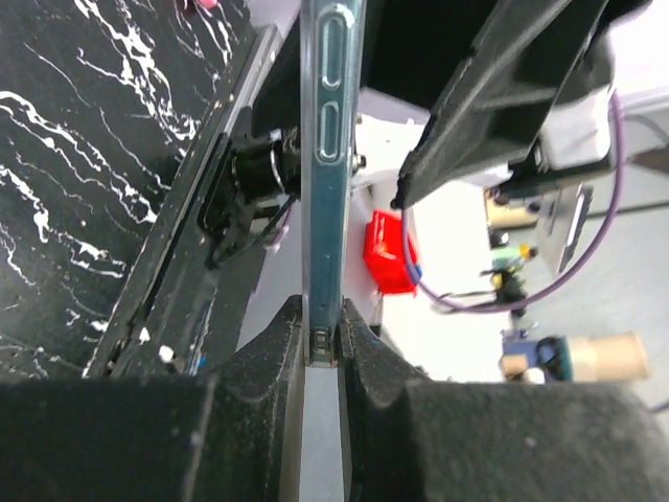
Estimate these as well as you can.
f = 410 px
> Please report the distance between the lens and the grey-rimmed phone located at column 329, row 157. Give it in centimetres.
8.1 cm.
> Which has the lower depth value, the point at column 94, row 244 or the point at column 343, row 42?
The point at column 343, row 42.
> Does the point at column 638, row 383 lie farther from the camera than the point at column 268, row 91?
Yes.
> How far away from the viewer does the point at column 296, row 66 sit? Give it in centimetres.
13.2 cm.
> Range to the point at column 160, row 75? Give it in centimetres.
39.5 cm.
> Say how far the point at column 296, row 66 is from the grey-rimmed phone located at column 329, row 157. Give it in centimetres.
6.6 cm.
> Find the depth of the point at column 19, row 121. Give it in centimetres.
26.8 cm.
